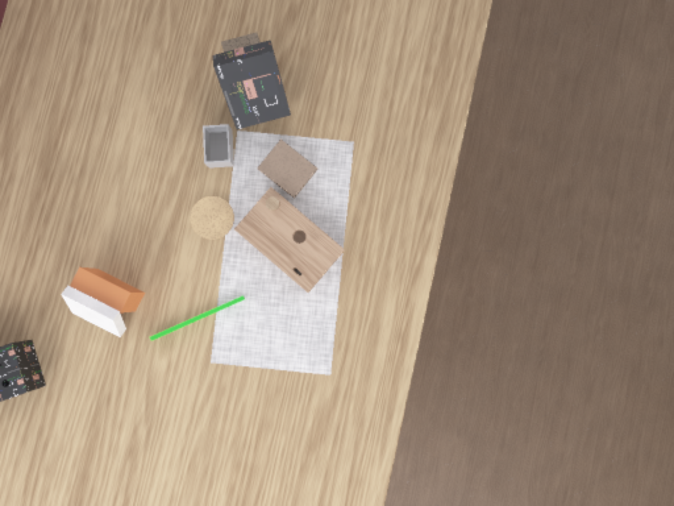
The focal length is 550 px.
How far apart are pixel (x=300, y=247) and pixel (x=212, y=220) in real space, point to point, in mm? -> 186
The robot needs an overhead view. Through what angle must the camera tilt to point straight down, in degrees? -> 4
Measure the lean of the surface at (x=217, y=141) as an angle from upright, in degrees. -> 90
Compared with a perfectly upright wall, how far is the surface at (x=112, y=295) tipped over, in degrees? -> 90
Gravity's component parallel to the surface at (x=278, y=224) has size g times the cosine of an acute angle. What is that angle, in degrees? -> 90
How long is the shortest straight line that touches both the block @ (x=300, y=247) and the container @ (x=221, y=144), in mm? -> 89
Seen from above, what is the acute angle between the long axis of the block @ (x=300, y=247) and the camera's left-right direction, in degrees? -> 41
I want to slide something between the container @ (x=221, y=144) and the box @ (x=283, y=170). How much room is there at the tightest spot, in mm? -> 48
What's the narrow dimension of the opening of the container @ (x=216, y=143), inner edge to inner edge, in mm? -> 43
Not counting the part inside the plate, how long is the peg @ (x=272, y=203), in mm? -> 7
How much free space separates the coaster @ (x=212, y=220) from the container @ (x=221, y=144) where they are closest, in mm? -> 58
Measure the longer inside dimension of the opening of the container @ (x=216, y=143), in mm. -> 67
